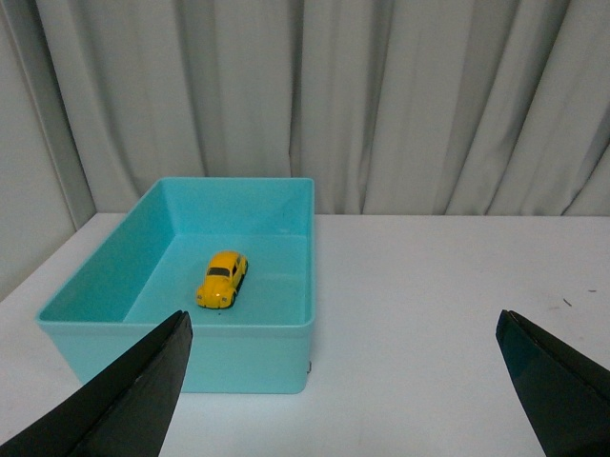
lateral offset of the toy at [227, 267] from the gripper fingers?
A) right: 103 mm
B) left: 103 mm
B

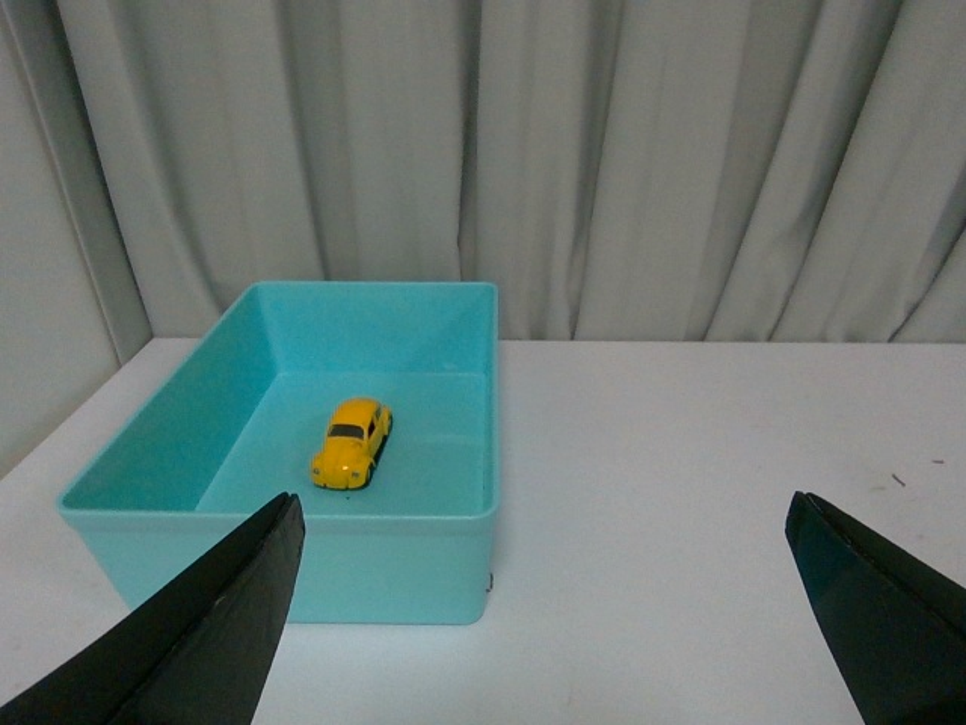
lateral offset of the toy at [359, 423] from the gripper fingers?
A) left: 104 mm
B) right: 104 mm
A

